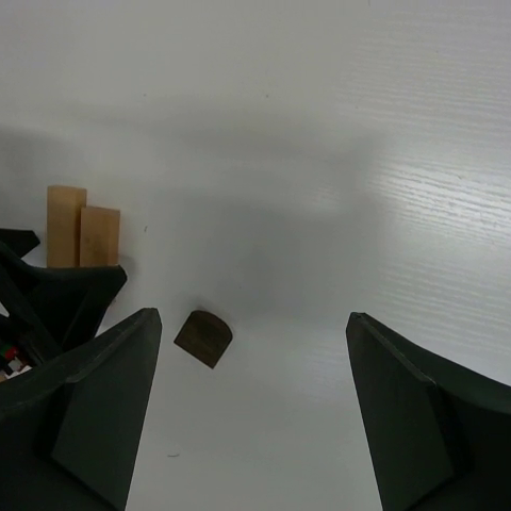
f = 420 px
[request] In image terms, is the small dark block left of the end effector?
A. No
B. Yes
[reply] B
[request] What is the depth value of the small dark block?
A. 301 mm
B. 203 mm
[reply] A
